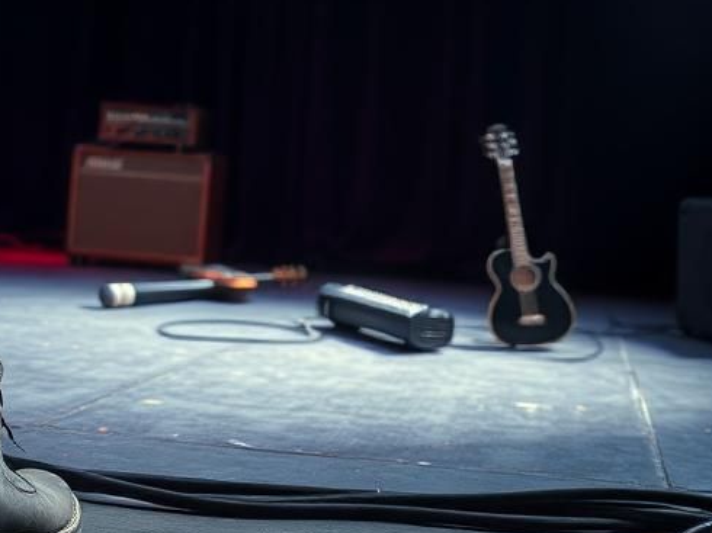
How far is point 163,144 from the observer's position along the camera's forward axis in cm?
530

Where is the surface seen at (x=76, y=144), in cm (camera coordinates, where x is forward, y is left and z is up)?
(565, 133, 58)

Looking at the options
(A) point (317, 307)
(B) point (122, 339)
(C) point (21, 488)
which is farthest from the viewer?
(A) point (317, 307)

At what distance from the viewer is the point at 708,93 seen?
16.7 feet

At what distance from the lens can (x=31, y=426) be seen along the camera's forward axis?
2.04 m

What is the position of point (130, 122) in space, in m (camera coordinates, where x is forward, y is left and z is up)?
(5.19, 0.99, 0.63)

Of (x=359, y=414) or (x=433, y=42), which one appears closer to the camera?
(x=359, y=414)

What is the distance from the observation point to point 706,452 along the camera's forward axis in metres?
2.18

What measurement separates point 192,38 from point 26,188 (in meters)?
1.15

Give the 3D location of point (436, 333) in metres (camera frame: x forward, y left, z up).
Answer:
(3.23, -0.21, -0.17)

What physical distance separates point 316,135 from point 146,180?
0.82 metres

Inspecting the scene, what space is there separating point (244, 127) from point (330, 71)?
0.47 metres

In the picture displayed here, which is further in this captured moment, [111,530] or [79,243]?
[79,243]

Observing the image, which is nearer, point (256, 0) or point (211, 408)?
point (211, 408)

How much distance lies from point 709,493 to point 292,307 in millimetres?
2288

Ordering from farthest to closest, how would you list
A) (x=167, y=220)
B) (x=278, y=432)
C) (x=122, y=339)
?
(x=167, y=220)
(x=122, y=339)
(x=278, y=432)

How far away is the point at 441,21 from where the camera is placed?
5375 mm

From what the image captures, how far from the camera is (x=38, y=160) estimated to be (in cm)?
586

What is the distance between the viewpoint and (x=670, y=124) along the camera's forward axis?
5134 mm

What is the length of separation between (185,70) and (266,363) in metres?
3.00

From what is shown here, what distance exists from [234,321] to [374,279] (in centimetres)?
170

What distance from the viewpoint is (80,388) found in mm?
2409

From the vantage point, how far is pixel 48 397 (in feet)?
7.56
